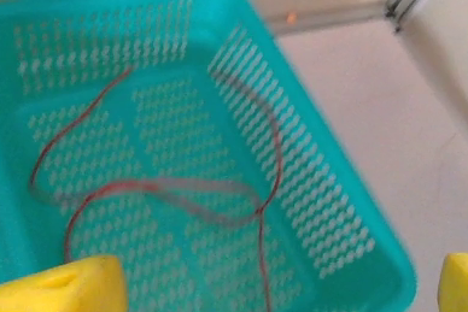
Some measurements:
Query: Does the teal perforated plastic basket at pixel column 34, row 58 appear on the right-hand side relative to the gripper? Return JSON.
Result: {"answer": false}
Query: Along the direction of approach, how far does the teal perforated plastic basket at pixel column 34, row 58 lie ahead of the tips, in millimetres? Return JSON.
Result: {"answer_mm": 319}
